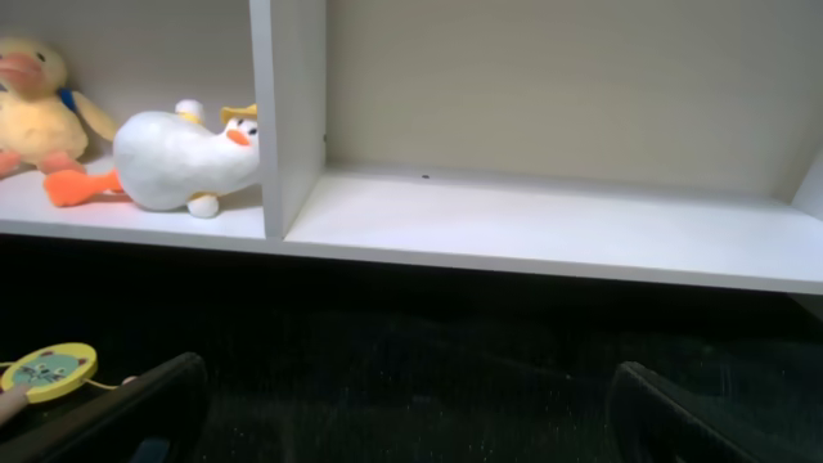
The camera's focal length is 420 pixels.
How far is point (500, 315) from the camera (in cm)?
42.6
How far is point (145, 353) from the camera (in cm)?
34.6
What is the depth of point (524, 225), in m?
0.398
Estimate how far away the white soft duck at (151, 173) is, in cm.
36.3
